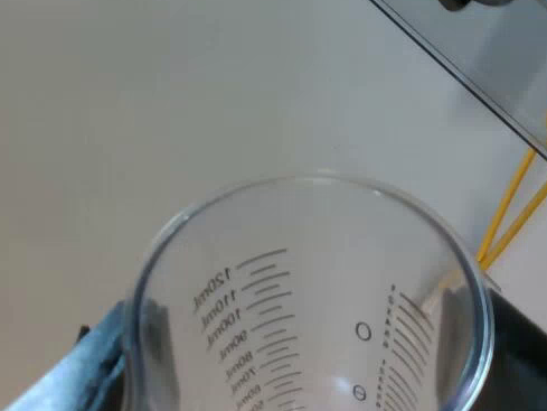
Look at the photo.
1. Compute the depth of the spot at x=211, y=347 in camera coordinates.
Approximately 5.1 in.
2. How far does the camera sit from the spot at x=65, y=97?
Approximately 28.8 in.
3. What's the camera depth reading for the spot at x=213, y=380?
Approximately 5.3 in.
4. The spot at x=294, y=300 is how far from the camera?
Approximately 5.5 in.
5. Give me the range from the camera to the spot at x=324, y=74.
Approximately 30.3 in.
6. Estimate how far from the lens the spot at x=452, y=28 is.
Approximately 34.0 in.
